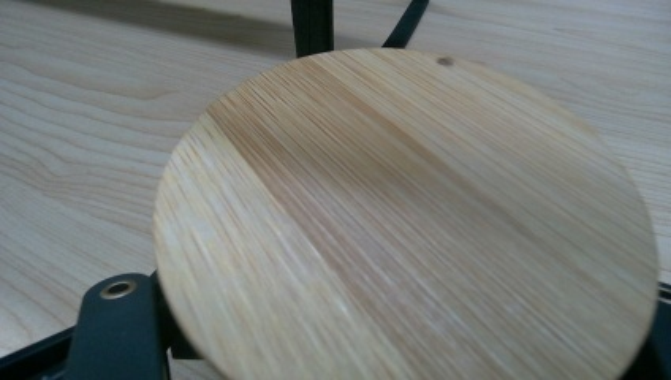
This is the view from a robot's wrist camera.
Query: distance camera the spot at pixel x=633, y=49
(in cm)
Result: 24 cm
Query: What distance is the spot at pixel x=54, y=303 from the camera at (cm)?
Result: 13 cm
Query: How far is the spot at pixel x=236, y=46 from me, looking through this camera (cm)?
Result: 25 cm
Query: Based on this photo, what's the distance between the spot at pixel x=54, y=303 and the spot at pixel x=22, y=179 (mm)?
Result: 81 mm
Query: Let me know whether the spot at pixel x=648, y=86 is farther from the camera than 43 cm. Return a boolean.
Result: false
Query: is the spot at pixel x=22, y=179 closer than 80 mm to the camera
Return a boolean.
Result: false
